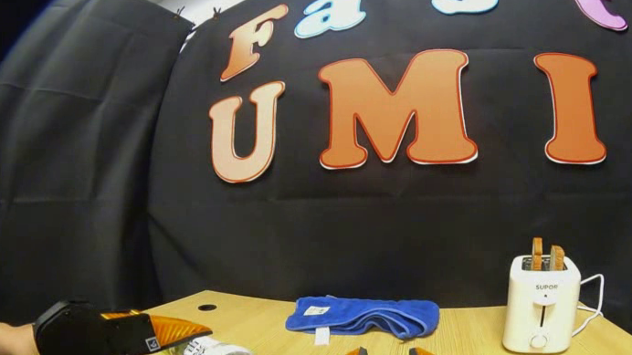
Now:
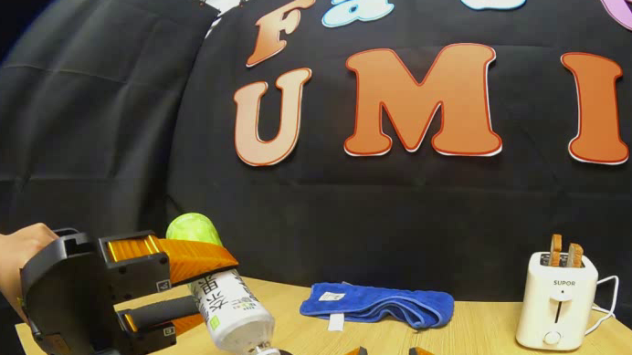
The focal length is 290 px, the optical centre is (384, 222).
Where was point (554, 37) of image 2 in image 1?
[527, 39]
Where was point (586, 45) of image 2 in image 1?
[560, 44]
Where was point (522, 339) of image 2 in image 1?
[509, 344]
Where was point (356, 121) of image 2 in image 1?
[331, 134]
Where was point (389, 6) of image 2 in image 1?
[361, 14]
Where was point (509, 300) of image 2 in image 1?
[494, 305]
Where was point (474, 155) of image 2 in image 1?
[450, 163]
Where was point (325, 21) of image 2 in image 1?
[298, 32]
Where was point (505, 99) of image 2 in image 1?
[479, 105]
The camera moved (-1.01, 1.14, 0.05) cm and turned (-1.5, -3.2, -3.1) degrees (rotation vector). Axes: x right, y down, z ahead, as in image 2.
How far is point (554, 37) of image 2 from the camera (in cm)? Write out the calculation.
Same point in image 1: (527, 39)
Lens distortion: too large to triangulate
Depth ~ 45.7 cm
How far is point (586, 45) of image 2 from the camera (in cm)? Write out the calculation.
Same point in image 1: (560, 44)
Lens distortion: too large to triangulate
Depth ~ 42.7 cm
